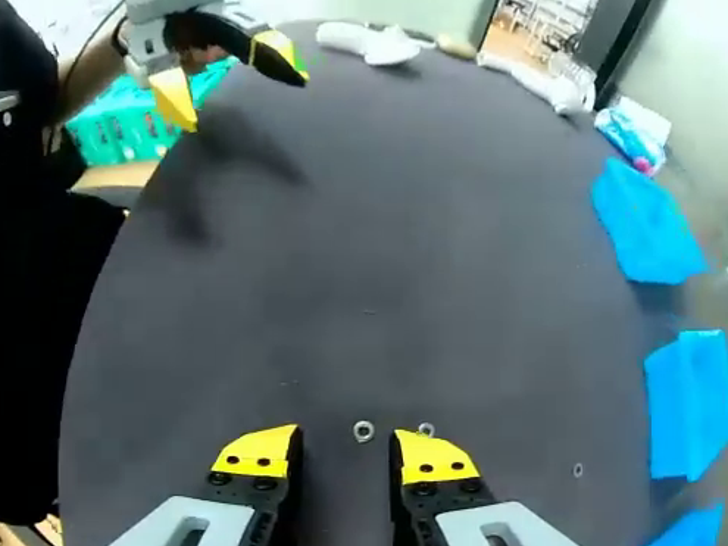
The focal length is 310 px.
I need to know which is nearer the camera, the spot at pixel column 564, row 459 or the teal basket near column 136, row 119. spot at pixel column 564, row 459
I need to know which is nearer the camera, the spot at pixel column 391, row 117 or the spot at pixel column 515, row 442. spot at pixel column 515, row 442
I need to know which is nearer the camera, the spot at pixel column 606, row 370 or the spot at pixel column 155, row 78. spot at pixel column 155, row 78
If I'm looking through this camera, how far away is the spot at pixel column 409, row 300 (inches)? 6.8
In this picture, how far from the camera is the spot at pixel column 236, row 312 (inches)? 6.0
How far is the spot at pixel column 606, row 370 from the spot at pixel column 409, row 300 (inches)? 6.5
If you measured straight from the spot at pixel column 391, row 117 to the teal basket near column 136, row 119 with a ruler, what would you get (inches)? 51.7
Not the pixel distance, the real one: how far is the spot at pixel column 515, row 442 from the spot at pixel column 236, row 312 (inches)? 6.7
